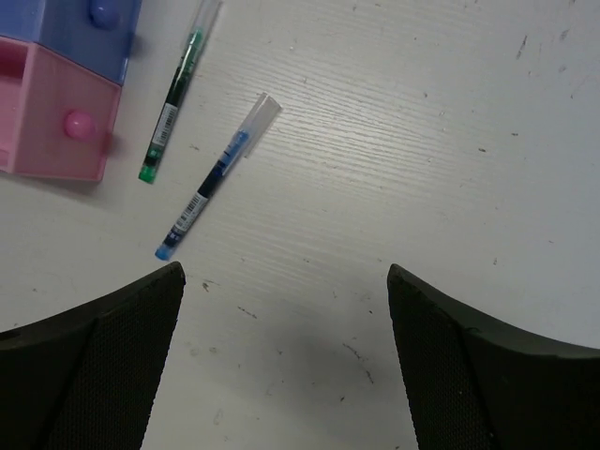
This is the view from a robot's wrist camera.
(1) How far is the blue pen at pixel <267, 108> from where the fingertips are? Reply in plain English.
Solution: Straight-line range from the fingertips to the blue pen at pixel <267, 108>: 150 mm.
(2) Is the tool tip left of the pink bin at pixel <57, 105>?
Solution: No.
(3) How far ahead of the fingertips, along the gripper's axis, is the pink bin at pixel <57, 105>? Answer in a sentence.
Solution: Looking down the gripper's axis, the fingertips are behind the pink bin at pixel <57, 105> by 120 mm.
